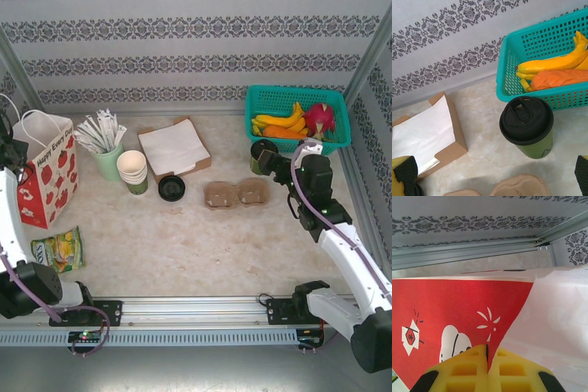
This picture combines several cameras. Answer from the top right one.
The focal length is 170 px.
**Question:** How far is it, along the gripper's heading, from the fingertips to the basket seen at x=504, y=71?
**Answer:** Around 30.9 cm

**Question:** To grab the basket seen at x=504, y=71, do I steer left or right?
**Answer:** Right

